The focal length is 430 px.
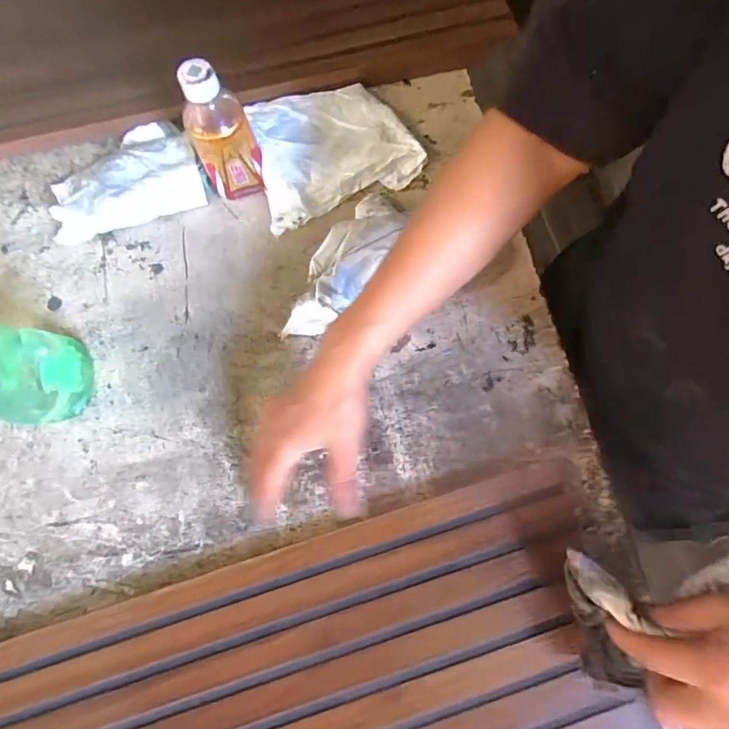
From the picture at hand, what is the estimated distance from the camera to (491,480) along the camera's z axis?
39.4 centimetres

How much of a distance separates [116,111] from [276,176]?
0.694 ft

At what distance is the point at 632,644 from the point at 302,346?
0.35m

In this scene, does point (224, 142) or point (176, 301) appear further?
point (176, 301)

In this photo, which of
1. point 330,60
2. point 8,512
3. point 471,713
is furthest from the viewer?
point 330,60

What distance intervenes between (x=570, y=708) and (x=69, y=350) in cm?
52.5

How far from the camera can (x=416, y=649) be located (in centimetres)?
34.8

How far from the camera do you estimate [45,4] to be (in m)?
0.57

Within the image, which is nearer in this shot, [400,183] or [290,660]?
[290,660]

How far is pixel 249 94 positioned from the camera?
1.619 ft

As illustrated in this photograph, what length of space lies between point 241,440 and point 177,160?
320 mm

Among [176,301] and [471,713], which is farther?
[176,301]

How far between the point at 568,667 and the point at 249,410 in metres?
0.35

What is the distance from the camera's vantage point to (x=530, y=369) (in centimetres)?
42.5

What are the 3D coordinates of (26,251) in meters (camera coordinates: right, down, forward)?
(-0.375, -0.125, 0.479)

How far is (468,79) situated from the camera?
53.0 cm

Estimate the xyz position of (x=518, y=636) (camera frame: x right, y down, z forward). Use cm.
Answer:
(12.4, 22.0, 34.9)

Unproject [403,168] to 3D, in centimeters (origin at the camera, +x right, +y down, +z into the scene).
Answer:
(4.4, -21.9, 48.3)

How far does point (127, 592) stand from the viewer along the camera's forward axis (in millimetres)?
382

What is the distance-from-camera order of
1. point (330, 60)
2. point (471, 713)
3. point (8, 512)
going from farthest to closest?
point (330, 60), point (8, 512), point (471, 713)

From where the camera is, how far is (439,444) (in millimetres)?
406

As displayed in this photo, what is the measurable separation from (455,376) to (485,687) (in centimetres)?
25.7

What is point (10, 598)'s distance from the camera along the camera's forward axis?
384mm
